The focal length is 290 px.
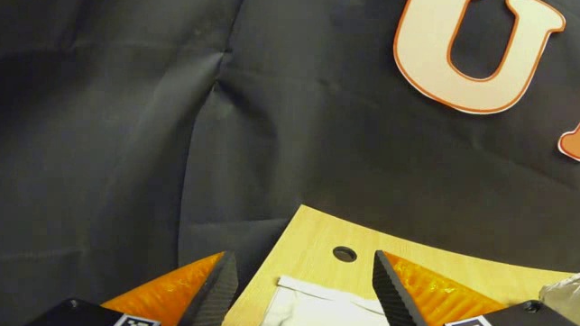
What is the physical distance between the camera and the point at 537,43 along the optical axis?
0.33 m

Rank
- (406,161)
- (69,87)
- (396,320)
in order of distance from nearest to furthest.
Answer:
(396,320) → (69,87) → (406,161)

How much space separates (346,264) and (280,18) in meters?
0.57

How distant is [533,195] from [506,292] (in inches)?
12.11

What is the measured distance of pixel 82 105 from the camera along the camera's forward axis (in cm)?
34.5

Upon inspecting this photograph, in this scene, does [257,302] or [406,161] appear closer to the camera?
[257,302]

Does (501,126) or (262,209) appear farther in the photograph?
(262,209)

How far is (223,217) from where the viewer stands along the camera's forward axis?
0.66m

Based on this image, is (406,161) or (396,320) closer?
(396,320)

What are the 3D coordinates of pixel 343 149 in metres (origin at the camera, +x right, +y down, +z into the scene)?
(0.111, -0.032, 0.595)

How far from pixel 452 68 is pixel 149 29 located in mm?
523

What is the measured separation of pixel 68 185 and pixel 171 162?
215 millimetres

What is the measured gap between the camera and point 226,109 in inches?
22.34

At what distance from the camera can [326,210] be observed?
0.69 m

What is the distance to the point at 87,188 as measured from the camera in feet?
1.28

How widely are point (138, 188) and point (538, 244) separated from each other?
0.97 meters

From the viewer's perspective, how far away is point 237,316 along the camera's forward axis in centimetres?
37.2

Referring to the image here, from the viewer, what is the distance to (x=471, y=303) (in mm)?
82

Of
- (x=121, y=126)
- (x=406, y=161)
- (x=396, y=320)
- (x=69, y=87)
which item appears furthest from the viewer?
(x=406, y=161)

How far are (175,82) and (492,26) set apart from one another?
1.898 ft

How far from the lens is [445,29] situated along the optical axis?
39.7cm

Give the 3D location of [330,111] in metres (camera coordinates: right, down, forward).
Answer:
(0.081, -0.117, 0.563)

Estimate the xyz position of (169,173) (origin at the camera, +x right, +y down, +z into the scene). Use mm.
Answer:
(-237, 27, 532)
